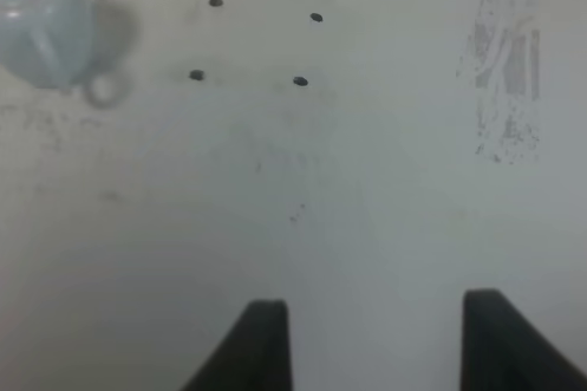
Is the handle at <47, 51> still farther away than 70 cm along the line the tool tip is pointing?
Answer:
no
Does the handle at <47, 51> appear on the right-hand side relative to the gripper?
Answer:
no
